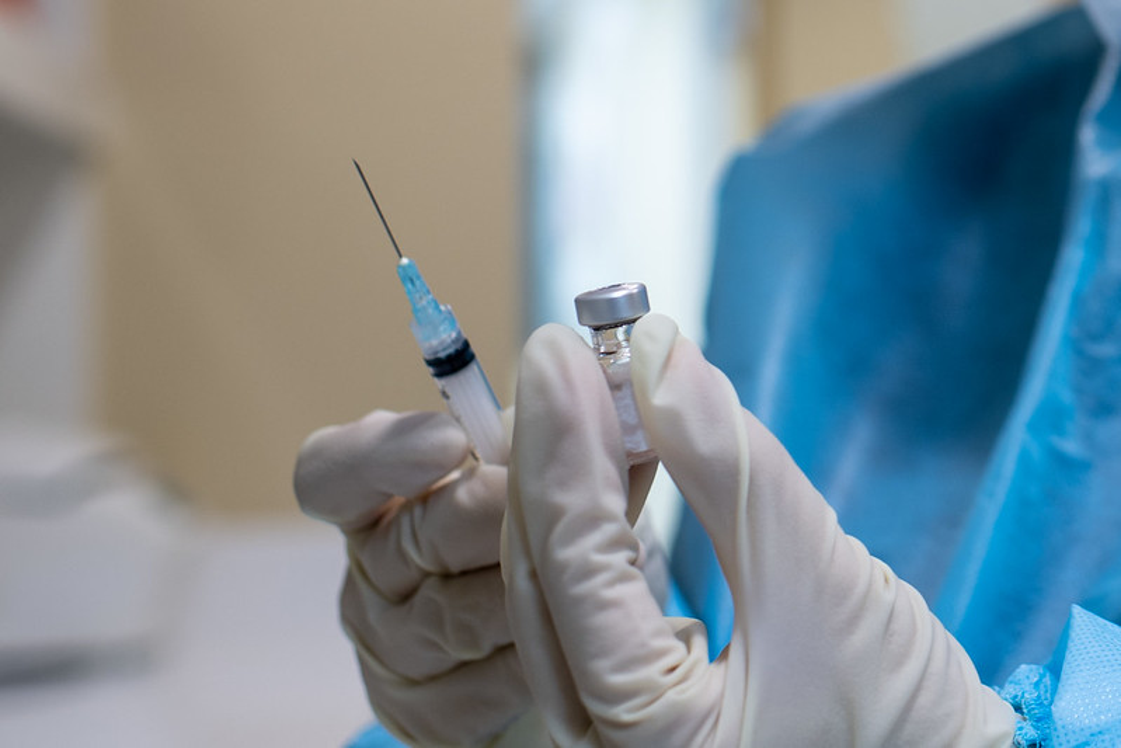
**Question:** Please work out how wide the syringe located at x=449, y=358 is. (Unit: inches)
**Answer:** about 0.4 in

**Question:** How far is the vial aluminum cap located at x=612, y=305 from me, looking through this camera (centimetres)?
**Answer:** about 23.2 cm

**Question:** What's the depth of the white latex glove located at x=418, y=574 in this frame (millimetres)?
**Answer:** about 287 mm

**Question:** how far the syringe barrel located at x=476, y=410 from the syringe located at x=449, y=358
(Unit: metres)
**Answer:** about 0.013 m

